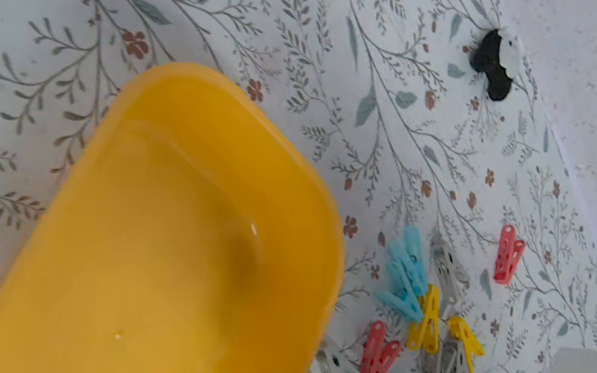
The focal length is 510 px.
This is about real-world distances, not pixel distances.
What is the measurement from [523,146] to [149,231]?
470 millimetres

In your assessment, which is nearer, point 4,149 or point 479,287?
point 4,149

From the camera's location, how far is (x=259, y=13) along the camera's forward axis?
1.153ft

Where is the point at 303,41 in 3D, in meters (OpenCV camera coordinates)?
(-0.002, -0.096, 0.386)

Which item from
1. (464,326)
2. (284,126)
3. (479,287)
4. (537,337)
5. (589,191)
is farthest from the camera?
(589,191)

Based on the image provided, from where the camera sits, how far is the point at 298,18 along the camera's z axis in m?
0.382

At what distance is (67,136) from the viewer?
0.258m

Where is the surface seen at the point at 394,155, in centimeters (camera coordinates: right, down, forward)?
(7.6, -2.2, 45.8)

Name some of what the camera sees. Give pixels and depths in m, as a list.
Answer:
- loose clothespins [419, 337]: 0.448 m

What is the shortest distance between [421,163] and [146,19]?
282mm

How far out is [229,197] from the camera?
32.0cm

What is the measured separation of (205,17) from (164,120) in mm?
74

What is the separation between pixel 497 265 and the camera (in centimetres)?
56.1

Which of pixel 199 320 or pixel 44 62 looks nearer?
pixel 44 62

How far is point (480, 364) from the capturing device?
0.532m

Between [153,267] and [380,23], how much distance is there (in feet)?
0.920

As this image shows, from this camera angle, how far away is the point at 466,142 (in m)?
0.536

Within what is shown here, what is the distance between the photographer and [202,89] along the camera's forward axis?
25.4 cm
